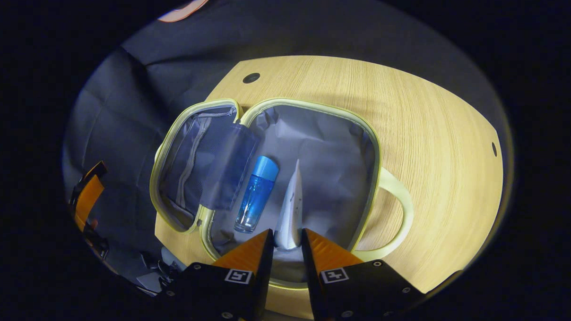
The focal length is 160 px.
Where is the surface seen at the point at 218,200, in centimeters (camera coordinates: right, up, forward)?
(-9.8, -6.5, 19.9)

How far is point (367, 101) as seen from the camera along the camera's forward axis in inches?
10.30

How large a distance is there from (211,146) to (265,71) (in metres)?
0.302

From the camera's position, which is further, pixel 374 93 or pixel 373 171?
pixel 374 93

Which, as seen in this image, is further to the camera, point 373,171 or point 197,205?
point 197,205

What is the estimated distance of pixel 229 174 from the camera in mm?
216

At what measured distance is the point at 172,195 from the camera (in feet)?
0.847

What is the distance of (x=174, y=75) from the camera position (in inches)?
15.10

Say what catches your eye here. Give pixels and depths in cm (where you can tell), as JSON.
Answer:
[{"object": "blue bottle", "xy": [257, 192], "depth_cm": 22.4}, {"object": "wooden table", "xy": [443, 148]}, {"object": "white-and-blue tube", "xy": [292, 205]}]

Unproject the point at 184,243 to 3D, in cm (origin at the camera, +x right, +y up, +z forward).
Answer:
(-25.4, -23.2, 26.2)

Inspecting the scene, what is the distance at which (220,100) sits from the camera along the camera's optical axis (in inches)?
11.12

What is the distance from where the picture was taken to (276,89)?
34.4cm

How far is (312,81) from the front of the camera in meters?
0.320

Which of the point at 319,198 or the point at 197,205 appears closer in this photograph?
the point at 319,198

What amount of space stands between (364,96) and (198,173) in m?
0.393

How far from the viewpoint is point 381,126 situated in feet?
0.784

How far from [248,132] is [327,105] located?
0.437 ft

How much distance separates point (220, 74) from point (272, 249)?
653mm
